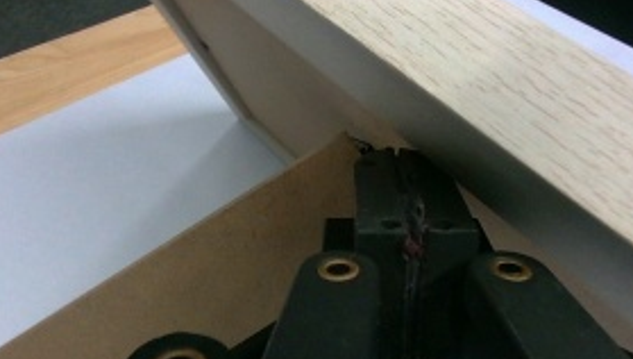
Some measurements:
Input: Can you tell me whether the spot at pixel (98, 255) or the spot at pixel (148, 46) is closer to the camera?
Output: spot at pixel (98, 255)
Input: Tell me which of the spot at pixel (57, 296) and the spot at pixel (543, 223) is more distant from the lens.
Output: spot at pixel (57, 296)
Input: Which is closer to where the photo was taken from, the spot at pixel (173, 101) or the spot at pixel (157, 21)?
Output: spot at pixel (173, 101)
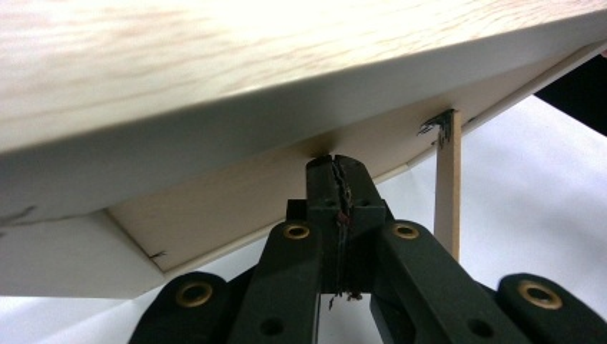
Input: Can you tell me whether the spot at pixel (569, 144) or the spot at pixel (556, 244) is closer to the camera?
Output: spot at pixel (556, 244)
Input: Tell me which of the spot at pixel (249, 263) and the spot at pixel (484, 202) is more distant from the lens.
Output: spot at pixel (484, 202)
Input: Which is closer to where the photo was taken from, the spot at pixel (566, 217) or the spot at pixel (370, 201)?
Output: spot at pixel (370, 201)
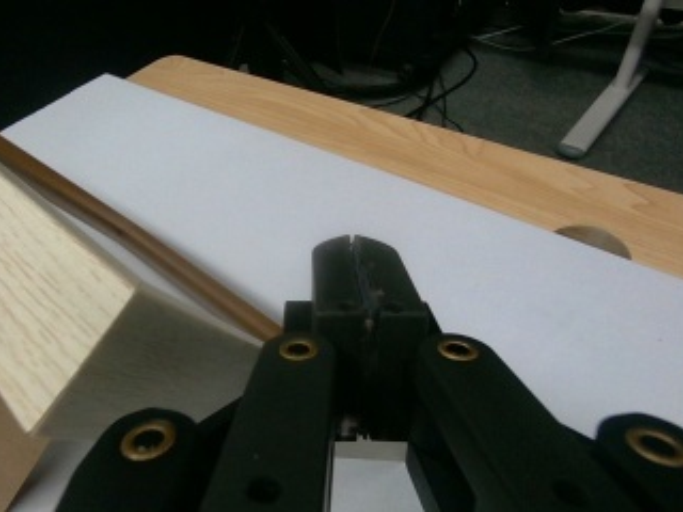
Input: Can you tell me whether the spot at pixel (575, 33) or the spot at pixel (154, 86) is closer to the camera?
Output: spot at pixel (154, 86)
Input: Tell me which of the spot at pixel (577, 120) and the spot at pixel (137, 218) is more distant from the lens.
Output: spot at pixel (577, 120)
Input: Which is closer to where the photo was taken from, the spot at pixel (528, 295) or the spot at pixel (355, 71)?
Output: spot at pixel (528, 295)
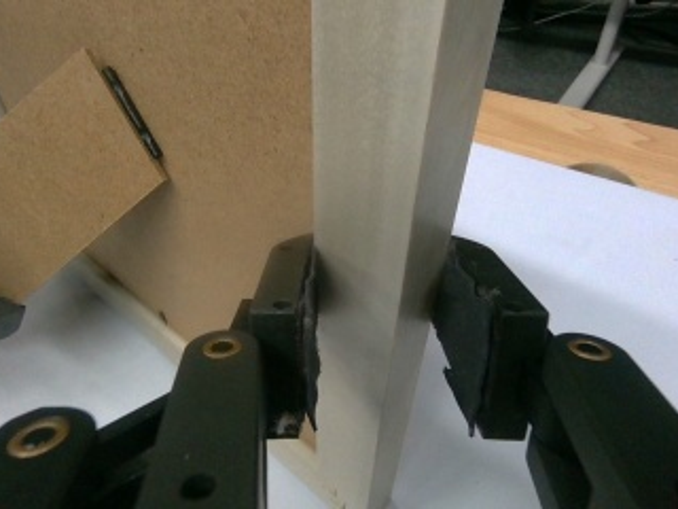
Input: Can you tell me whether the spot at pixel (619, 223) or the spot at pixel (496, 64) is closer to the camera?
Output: spot at pixel (619, 223)
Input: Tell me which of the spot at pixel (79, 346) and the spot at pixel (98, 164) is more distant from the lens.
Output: spot at pixel (79, 346)
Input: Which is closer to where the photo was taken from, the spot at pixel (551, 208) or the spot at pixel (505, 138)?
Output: spot at pixel (551, 208)
